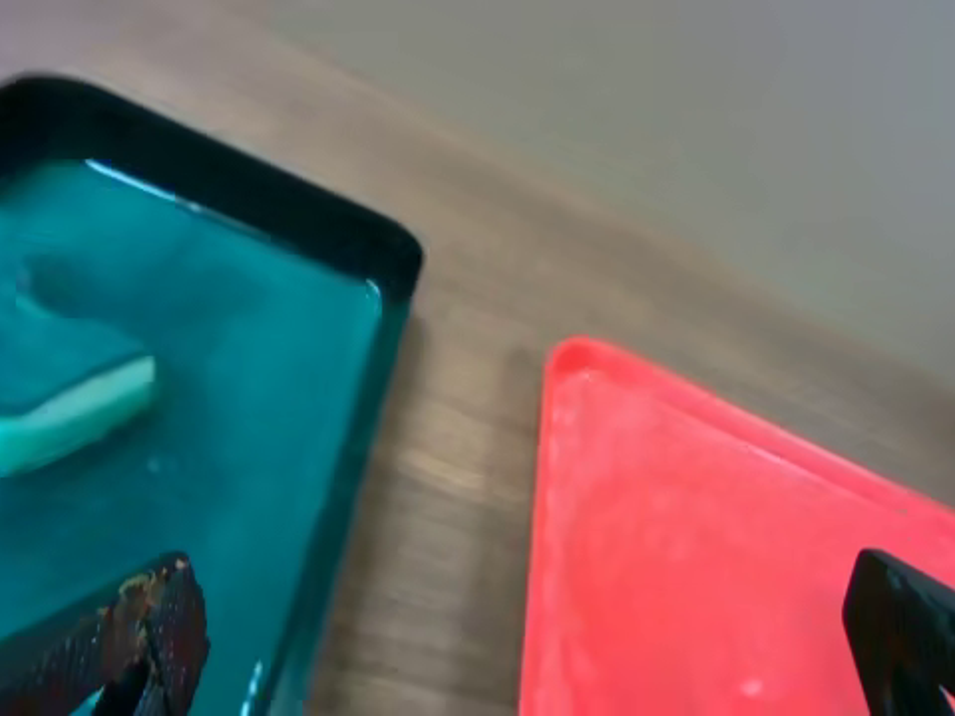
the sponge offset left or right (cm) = 15 left
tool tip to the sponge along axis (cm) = 10
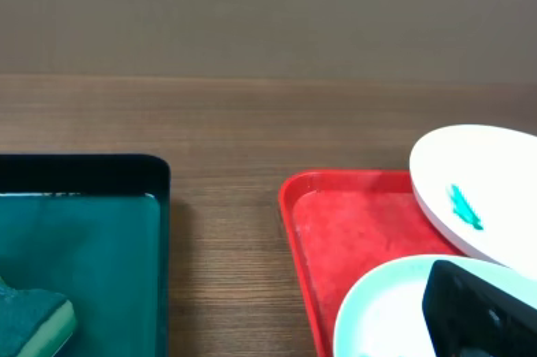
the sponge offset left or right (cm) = 10 left
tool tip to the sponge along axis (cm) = 10
